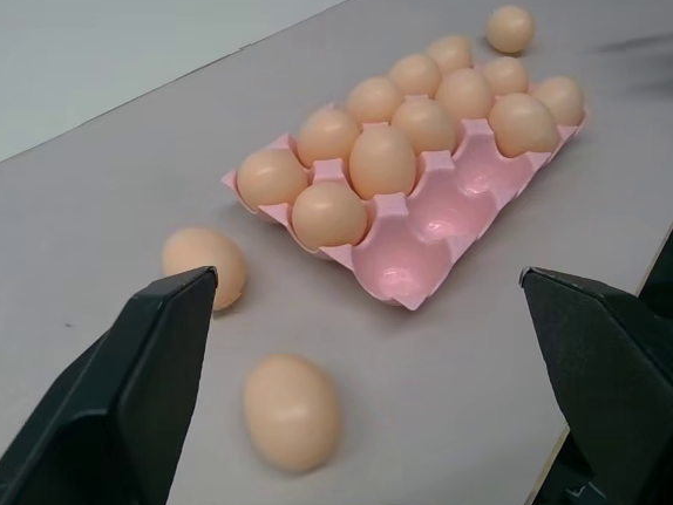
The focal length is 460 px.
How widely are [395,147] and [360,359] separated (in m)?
0.12

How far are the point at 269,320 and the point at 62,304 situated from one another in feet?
0.36

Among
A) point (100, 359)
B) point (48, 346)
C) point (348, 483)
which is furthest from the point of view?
point (48, 346)

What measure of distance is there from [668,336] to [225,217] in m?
0.24

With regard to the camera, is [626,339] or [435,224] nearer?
[626,339]

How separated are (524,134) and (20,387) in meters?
0.30

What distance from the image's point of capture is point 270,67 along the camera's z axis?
0.40m

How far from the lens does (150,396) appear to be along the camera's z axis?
0.07 m

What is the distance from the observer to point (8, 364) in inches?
8.39

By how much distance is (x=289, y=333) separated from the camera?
0.23 m

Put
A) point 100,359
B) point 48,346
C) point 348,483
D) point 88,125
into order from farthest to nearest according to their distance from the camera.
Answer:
1. point 88,125
2. point 48,346
3. point 348,483
4. point 100,359

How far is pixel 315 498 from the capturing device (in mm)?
179

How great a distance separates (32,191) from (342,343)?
0.739 ft

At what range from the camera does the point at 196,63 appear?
392 millimetres

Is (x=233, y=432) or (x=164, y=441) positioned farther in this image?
(x=233, y=432)

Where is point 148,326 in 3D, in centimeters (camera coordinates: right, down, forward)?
(-2.8, 1.1, 6.9)

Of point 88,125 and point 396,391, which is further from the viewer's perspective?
point 88,125

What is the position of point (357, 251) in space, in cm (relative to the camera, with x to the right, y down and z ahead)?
(1.0, -0.1, 23.4)

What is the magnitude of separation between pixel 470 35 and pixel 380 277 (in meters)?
0.32

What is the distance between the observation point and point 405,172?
25.5 centimetres

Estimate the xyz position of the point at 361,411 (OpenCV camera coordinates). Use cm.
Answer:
(1.1, 7.0, 20.3)

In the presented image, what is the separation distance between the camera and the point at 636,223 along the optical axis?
286 mm

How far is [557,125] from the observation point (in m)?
0.30
